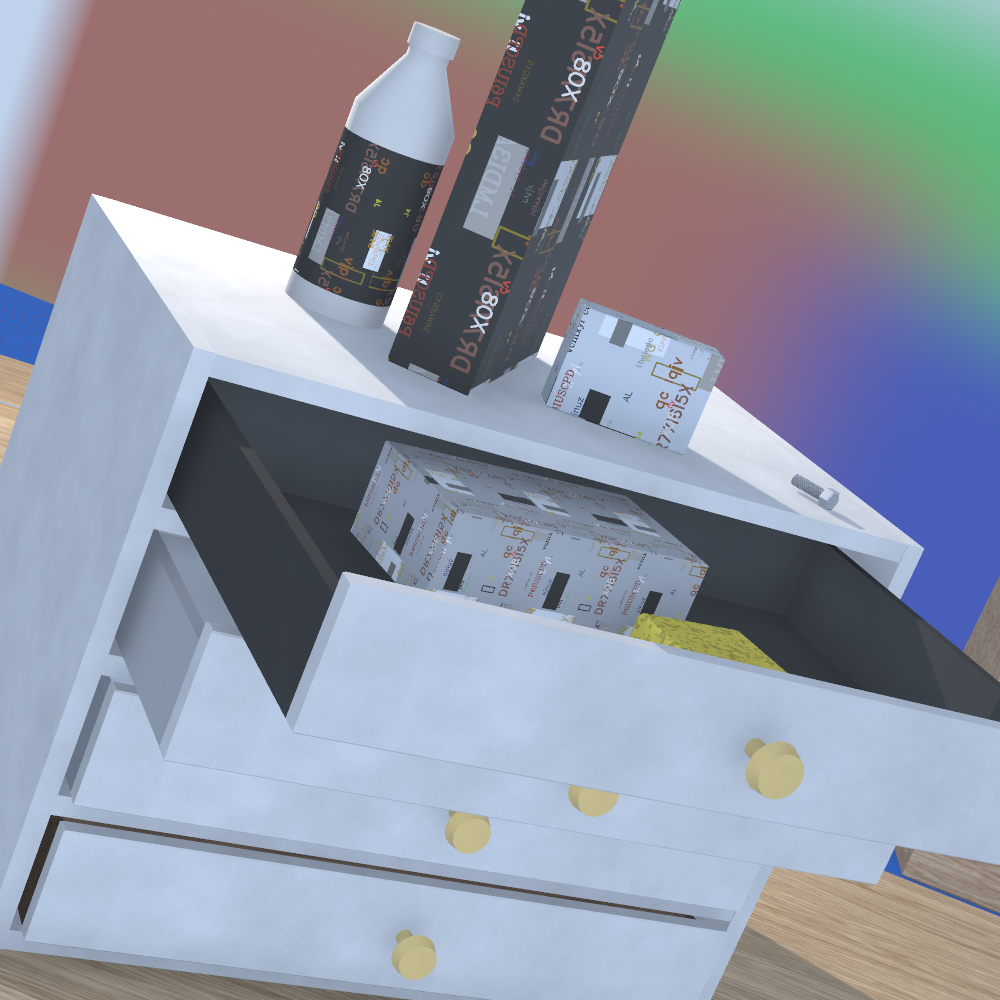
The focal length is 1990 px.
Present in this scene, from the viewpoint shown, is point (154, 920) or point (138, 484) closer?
point (138, 484)

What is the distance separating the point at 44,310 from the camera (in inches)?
224.38

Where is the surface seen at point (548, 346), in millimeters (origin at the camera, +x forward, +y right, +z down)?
(1411, 34, -109)

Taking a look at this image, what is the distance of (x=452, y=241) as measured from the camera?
115.4 centimetres

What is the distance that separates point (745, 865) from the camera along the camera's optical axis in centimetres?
129.3

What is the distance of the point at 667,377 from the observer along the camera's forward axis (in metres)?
1.23

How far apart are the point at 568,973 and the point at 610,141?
53.2cm

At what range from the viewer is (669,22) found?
1287mm

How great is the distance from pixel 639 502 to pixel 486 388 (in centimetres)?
12.5

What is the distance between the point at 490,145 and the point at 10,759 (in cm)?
45.2

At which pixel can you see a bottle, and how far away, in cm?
[379, 186], 120.3 cm

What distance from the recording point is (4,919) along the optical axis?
44.43 inches

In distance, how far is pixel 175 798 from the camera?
1.12 meters

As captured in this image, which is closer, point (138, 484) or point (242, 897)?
point (138, 484)

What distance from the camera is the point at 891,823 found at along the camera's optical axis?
999 millimetres

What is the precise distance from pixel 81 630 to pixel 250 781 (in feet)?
0.43

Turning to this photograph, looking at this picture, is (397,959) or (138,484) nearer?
(138,484)

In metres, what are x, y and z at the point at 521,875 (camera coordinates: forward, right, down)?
(1.232, 0.013, 0.232)
